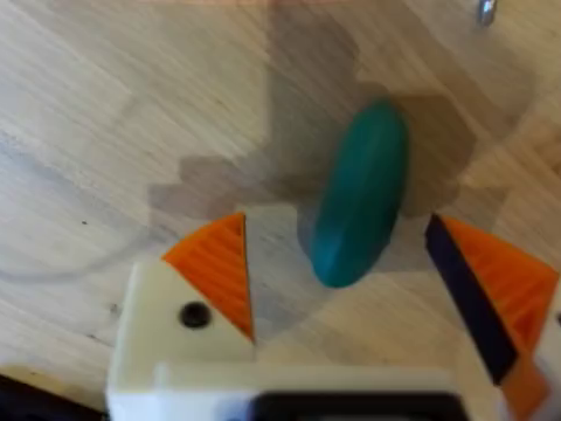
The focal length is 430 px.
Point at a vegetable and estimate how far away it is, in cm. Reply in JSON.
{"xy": [362, 191], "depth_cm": 16.9}
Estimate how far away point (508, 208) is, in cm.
21.3
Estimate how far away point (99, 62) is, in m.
0.165
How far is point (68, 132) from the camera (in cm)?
18.0
